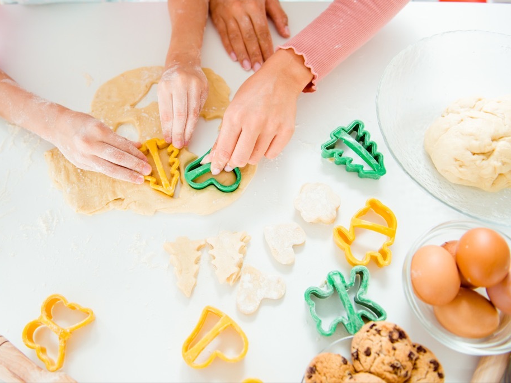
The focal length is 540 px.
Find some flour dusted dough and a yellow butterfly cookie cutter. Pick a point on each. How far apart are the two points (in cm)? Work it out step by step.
Flour dusted dough: pixel (148, 127), depth ≈ 66.7 cm
Yellow butterfly cookie cutter: pixel (54, 329), depth ≈ 53.8 cm
Offset in the image plane ≈ 22.5 cm
Depth offset = 66.7 - 53.8 = 12.9 cm
Straight-line distance = sqrt(offset in the image plane^2 + depth offset^2) = sqrt(22.5^2 + 12.9^2) = 25.9 cm
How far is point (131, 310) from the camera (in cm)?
55.4
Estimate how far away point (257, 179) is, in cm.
61.7
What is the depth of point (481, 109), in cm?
57.4
